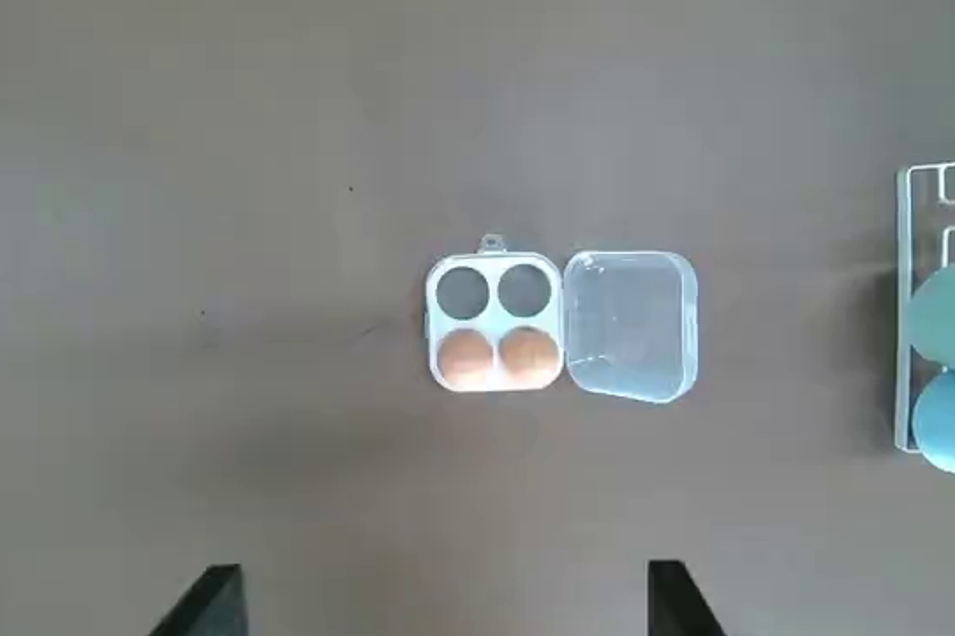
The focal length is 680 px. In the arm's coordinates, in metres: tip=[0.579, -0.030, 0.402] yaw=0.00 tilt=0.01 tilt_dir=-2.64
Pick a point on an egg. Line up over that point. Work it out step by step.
Egg: at (529, 351)
Spot straight below the gripper: (484, 342)
Error right in the image ≈ 0.033 m
Error up in the image ≈ -0.006 m
Image right, in the arm's axes = (cos(yaw), sin(yaw)) = (cos(0.00), sin(0.00)) = (1.000, 0.000)
Image up, in the arm's axes = (-sin(yaw), cos(yaw)) = (0.000, 1.000)
Move = error right × image right + error up × image up = 0.033 × (1.000, 0.000) + (-0.006) × (0.000, 1.000) = (0.033, -0.006) m
Target = tip + move = (0.579, -0.030) + (0.033, -0.006) = (0.612, -0.036) m
Length of the move = √(0.033² + (-0.006)²) = 0.034 m
Already lined up (within 0.02 m)? 0.034 ≥ 0.02, so no
